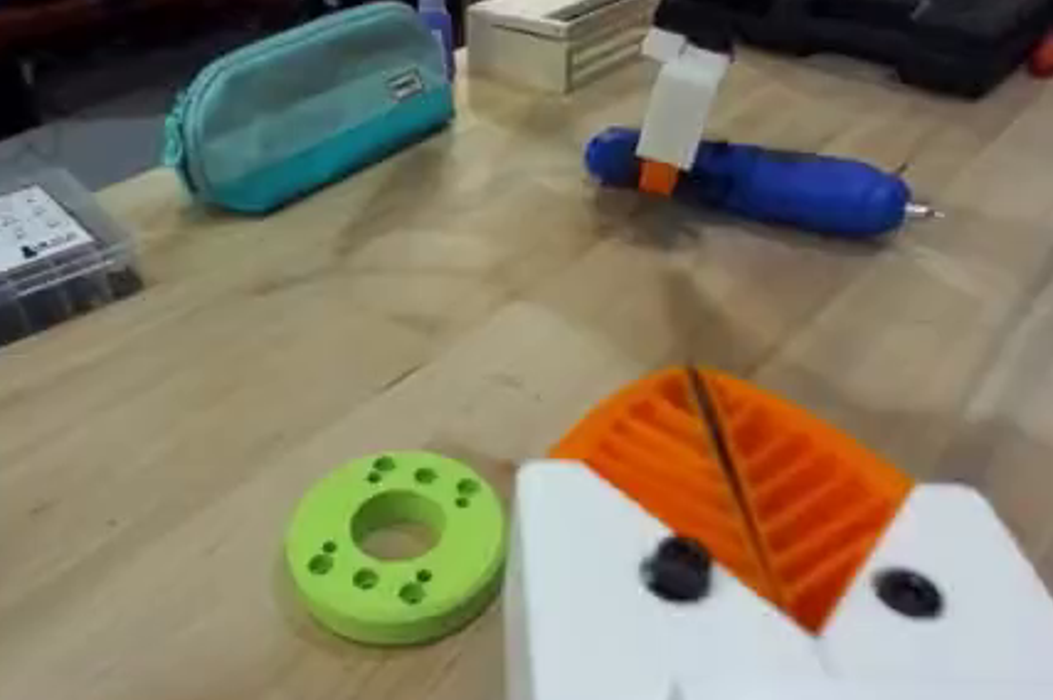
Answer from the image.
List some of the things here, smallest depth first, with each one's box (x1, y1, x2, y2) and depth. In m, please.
- green plastic disc: [286, 451, 506, 646]; 0.334 m
- teal pencil case: [163, 2, 454, 214]; 0.611 m

